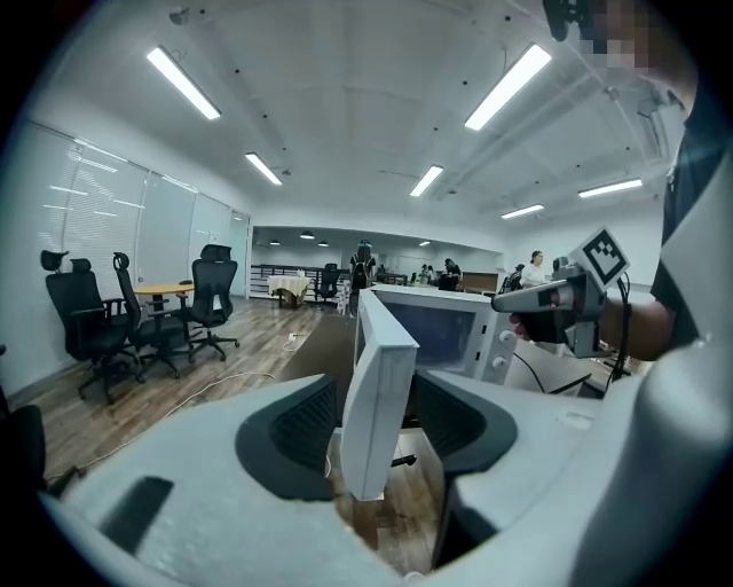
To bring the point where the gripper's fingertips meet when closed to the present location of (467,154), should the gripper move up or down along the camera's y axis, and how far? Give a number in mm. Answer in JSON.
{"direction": "up", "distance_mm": 2774}

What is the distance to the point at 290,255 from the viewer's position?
539.9 cm

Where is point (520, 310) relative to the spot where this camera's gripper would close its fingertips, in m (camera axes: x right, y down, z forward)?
(0.187, -0.028, 0.075)

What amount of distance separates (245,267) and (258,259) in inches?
42.91

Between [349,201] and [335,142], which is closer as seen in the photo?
[335,142]

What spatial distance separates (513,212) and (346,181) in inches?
172.57

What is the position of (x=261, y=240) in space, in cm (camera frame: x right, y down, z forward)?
(-356.9, -164.2, 497.4)

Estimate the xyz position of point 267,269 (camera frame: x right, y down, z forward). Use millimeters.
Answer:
(-3243, -642, 4912)

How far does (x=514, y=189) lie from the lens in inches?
121.75

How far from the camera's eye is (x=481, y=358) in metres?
0.42

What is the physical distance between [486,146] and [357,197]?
3.26m

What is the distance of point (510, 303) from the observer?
19.7 cm

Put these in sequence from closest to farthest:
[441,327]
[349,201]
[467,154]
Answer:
1. [441,327]
2. [467,154]
3. [349,201]

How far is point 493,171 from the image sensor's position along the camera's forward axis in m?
2.80

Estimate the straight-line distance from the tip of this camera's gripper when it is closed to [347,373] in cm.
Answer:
47.6

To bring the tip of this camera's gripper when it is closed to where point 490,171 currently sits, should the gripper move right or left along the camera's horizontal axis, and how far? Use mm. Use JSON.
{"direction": "right", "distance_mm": 2549}

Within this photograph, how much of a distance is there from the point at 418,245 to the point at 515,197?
334.6 cm

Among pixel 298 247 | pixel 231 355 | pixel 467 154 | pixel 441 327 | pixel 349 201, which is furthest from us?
pixel 298 247

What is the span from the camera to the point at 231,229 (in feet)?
11.17

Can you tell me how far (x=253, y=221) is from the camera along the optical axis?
4.09 m

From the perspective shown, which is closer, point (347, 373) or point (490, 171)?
point (347, 373)

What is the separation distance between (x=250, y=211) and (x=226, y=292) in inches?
143.14

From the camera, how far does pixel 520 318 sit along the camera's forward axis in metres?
0.21

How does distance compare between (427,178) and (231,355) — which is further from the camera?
(427,178)

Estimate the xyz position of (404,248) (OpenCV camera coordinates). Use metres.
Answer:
(1.166, -1.476, 5.871)

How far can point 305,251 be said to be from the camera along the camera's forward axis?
18.208 ft

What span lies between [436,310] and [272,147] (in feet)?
14.74
